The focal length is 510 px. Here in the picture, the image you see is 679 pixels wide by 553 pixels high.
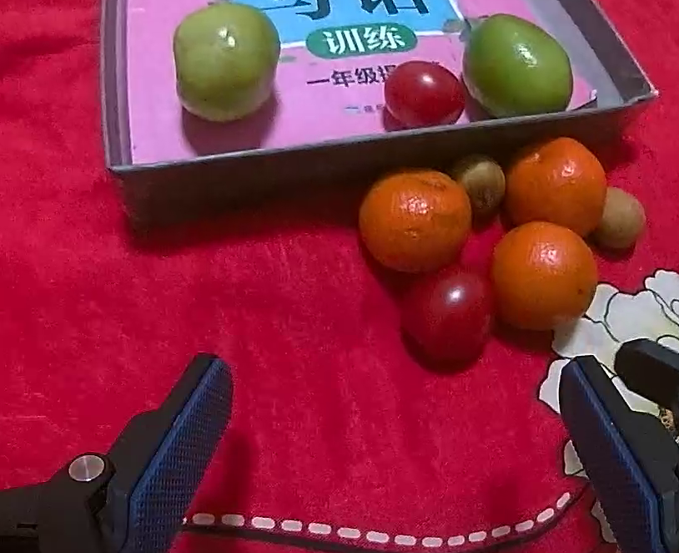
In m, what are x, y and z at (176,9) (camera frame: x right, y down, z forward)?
(-0.079, -0.120, 0.207)

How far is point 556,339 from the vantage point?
0.609 ft

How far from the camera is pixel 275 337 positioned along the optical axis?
0.166 meters

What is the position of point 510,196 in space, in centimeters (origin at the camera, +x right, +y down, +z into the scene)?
(6.5, -3.0, 18.7)

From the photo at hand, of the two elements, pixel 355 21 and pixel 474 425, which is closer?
pixel 474 425

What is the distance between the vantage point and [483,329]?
169 mm

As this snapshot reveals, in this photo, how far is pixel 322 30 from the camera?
0.213m

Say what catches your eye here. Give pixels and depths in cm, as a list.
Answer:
- red tomato (447, 317): 16.6 cm
- grey tray (377, 152): 16.7 cm

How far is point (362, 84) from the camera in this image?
0.670 feet

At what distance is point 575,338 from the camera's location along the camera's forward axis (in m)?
0.186

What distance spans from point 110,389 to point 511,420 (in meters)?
0.135

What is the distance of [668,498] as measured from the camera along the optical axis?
65 millimetres

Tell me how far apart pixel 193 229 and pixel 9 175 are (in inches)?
3.30

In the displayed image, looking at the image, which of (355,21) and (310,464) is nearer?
(310,464)

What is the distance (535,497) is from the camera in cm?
16.1

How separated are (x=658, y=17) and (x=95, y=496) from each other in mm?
380

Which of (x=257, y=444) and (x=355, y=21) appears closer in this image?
(x=257, y=444)

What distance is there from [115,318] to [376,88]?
136 mm
